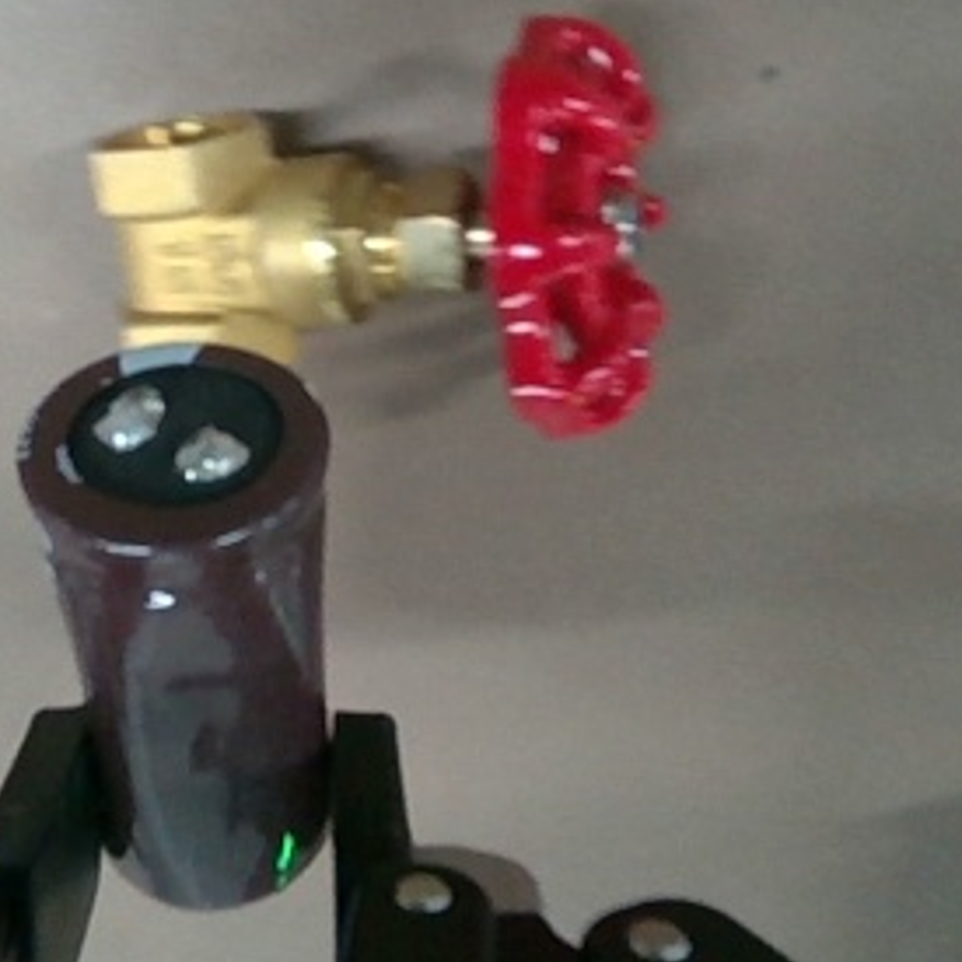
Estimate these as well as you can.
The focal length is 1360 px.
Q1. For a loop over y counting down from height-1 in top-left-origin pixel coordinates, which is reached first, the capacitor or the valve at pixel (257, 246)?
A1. the capacitor

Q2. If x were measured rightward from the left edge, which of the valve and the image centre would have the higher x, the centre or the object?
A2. the centre

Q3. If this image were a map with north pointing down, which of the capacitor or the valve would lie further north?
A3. the capacitor

